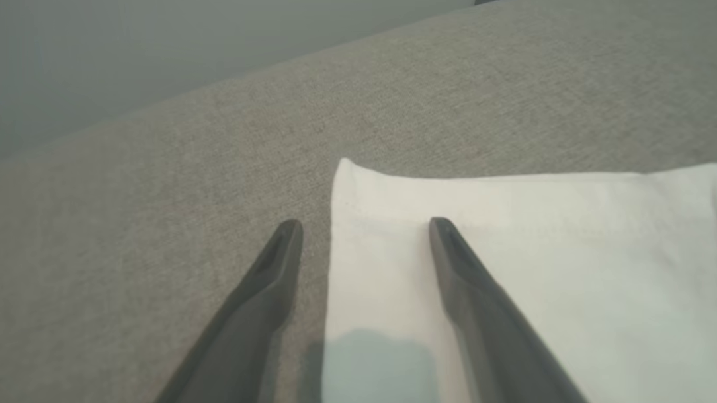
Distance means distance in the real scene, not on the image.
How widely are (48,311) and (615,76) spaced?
0.255 meters

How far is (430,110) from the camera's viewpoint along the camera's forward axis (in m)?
0.147

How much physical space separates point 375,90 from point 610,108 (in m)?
0.111

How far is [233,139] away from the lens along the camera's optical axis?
13.9cm

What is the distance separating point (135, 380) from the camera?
9.4 centimetres

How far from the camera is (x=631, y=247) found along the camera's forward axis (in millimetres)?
103

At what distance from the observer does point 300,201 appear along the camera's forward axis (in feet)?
0.398

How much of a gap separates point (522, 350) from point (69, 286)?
133mm

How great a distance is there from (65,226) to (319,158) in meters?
0.096

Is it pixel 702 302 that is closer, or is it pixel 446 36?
pixel 702 302

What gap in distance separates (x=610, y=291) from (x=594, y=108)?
9.3cm

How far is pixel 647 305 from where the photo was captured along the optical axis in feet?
0.302

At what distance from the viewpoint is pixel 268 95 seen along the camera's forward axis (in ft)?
0.509

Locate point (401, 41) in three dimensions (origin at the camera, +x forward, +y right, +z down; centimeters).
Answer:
(17.8, 2.4, -9.1)

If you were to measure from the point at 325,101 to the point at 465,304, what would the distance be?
0.112 metres

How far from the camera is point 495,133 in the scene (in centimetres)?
13.8

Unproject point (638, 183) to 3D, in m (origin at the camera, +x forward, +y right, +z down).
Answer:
(0.114, 0.103, -0.006)

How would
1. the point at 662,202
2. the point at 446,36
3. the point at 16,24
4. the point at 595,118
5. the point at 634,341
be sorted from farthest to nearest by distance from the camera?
the point at 16,24, the point at 446,36, the point at 595,118, the point at 662,202, the point at 634,341

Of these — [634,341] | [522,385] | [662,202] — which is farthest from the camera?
[662,202]

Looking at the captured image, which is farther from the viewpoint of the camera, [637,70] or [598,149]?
[637,70]

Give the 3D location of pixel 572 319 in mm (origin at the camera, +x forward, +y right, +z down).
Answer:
(91, 60, 33)

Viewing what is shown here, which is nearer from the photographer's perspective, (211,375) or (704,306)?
(211,375)

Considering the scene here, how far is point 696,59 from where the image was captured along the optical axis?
163 mm
